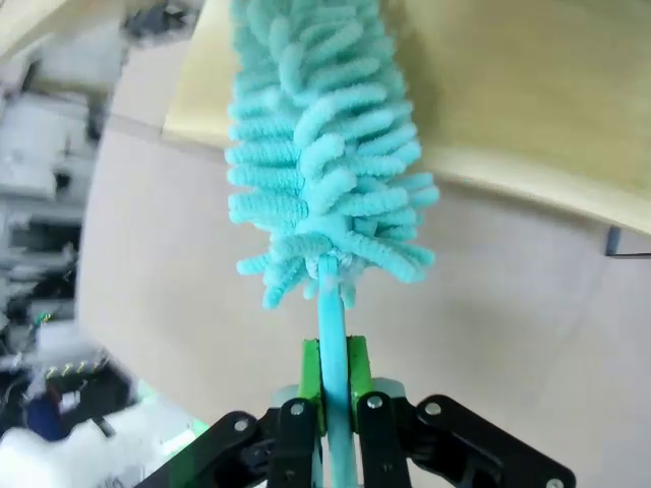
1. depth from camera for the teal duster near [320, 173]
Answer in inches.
Close to 4 in.
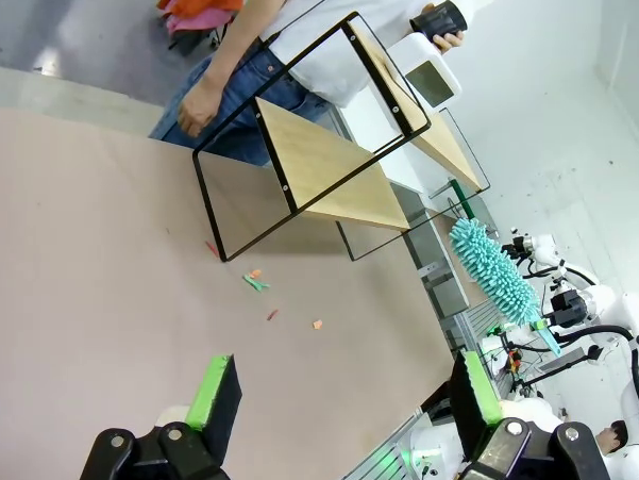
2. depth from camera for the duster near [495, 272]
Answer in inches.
Close to 31 in.
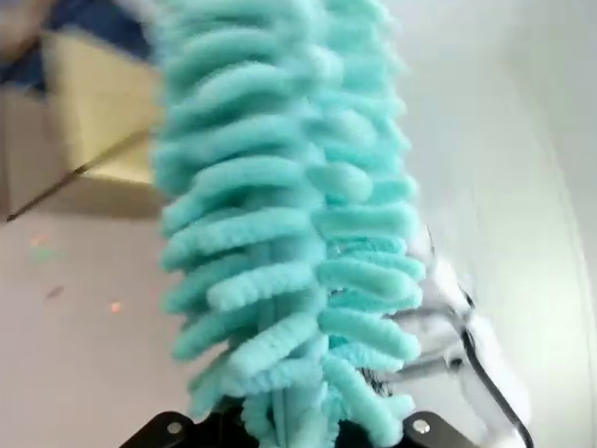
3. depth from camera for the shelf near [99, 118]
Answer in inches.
Close to 16 in.
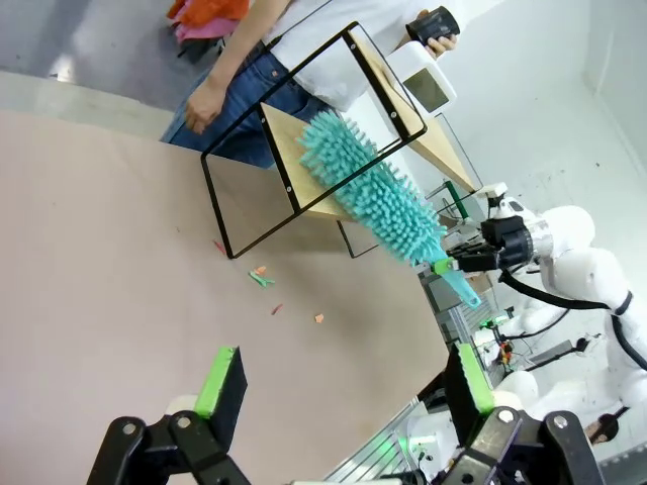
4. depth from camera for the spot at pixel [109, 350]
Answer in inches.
Close to 14 in.
